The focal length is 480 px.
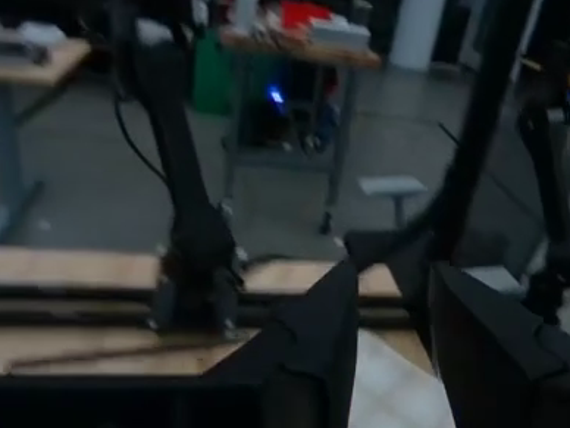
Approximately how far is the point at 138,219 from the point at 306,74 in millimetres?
1582

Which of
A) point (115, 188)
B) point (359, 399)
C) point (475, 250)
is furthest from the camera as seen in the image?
point (115, 188)

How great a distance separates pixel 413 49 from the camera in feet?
19.284

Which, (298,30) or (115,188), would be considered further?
(115,188)

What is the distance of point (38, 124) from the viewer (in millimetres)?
3689

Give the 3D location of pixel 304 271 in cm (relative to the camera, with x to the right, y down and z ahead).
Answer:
(4.0, 10.6, 89.3)

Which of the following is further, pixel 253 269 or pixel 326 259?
pixel 326 259

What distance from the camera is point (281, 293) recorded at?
2.665 feet

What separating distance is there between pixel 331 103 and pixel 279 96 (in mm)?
405

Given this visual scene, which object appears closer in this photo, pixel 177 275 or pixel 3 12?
pixel 177 275

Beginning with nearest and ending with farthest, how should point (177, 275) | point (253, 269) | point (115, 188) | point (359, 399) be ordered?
point (359, 399) < point (177, 275) < point (253, 269) < point (115, 188)

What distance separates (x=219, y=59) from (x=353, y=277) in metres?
4.159

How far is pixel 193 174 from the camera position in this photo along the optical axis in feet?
2.207

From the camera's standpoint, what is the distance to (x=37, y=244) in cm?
239.9

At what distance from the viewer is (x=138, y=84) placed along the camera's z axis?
25.57 inches

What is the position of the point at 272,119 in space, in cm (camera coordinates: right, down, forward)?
(-6.8, -60.2, 308.2)

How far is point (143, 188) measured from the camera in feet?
9.882

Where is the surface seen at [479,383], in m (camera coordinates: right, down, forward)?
(0.032, 0.028, 0.074)

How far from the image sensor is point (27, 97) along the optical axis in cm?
410.9

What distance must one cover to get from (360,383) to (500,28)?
0.498m

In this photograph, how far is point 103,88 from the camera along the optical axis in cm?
460.9

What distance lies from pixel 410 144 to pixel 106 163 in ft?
8.207

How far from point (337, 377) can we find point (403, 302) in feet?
2.576
